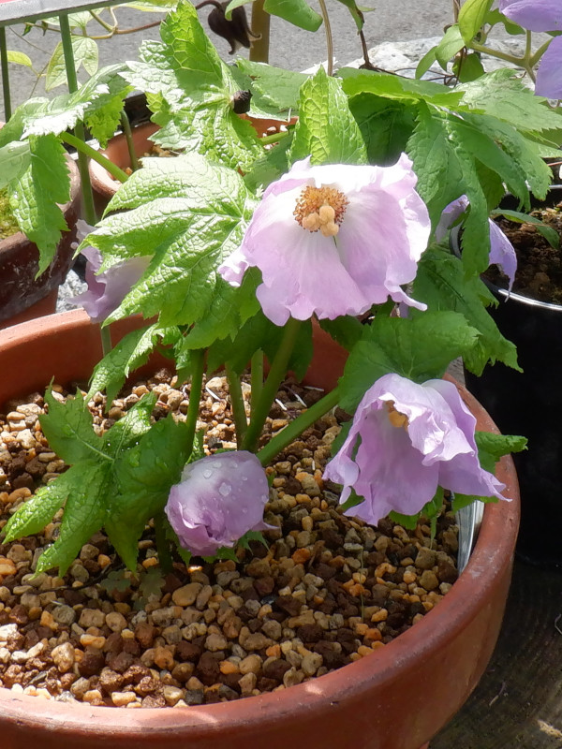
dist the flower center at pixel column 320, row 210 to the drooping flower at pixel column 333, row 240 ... 2.1 cm
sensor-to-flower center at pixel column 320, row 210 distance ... 53.7 cm
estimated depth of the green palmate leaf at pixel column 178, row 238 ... 56.6 cm
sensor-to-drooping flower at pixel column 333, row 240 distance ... 55.5 cm
